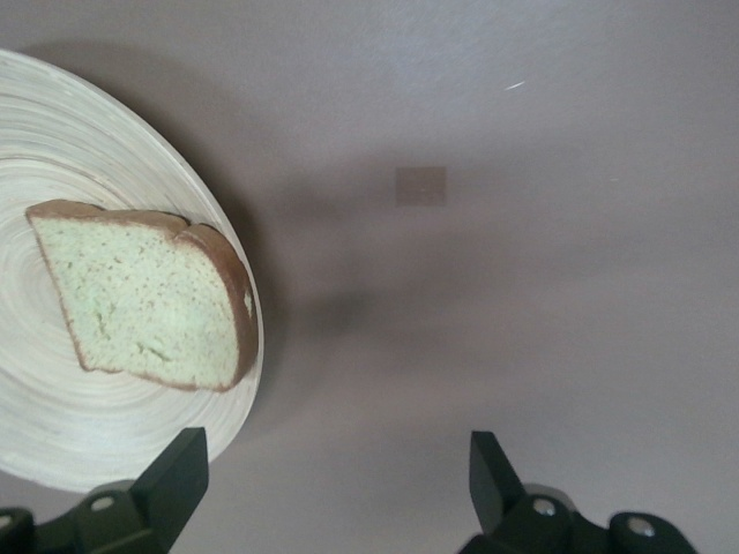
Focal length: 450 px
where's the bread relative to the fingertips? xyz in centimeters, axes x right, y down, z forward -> (-11.5, -5.6, 9.2)
